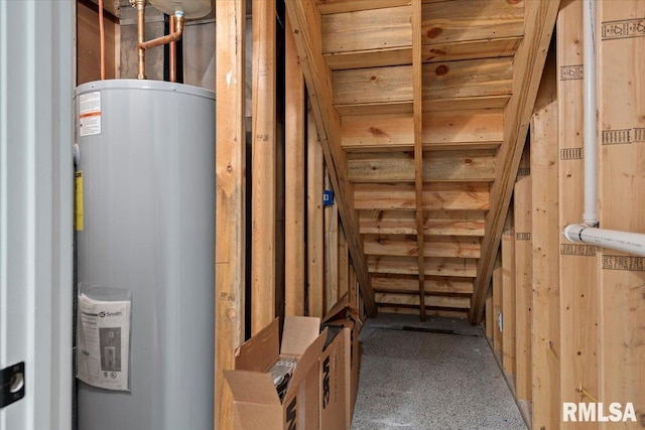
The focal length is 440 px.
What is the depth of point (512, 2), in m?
1.779
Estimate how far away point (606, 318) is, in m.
1.412
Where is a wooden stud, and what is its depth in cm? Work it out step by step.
Location: (294, 180)
Endpoints: (288, 19), (296, 315)
Size in pixels = sqrt((296 - 288)^2 + (315 - 19)^2) = 296 px
Actual size: about 139.5 cm
Distance from the camera = focal length * actual size / size in pixels = 440 * 139.5 / 296 = 207.4 cm
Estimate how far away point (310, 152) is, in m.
2.311
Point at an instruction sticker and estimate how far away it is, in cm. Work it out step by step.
Location: (104, 342)
Endpoints: (100, 300), (107, 389)
Size in pixels = sqrt((107 - 100)^2 + (389 - 300)^2) = 89 px
Actual size: about 29.0 cm
Distance from the camera = focal length * actual size / size in pixels = 440 * 29.0 / 89 = 143.4 cm
